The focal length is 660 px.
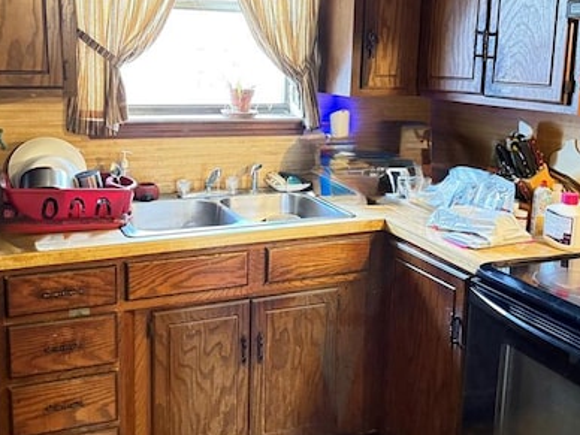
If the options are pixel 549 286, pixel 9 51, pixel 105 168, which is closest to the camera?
pixel 549 286

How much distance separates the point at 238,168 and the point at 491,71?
3.62 feet

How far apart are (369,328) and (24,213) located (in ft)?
4.25

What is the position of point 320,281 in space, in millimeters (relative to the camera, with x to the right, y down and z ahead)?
(109, 227, 2388)

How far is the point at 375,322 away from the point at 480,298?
65cm

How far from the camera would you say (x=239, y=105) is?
278 cm

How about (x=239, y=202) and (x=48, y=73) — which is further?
(x=239, y=202)

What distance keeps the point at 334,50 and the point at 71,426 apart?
69.2 inches

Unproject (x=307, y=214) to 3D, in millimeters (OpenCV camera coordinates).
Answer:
(70, -15, 2721)

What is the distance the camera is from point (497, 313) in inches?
73.6

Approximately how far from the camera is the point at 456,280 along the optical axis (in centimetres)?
209

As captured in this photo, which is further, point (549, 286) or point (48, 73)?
point (48, 73)

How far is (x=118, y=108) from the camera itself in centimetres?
252

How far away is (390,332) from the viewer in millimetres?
2492

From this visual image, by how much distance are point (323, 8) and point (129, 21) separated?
2.78 feet

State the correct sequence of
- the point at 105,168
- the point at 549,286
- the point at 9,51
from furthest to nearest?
the point at 105,168
the point at 9,51
the point at 549,286

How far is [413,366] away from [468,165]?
105cm

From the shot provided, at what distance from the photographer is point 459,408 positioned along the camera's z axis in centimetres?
214

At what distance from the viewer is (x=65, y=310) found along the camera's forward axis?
205 centimetres

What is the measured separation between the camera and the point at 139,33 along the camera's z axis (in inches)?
98.4

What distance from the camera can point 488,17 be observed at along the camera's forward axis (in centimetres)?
237

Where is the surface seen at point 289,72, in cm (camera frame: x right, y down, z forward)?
(0, -62, 279)

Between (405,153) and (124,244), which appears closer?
(124,244)
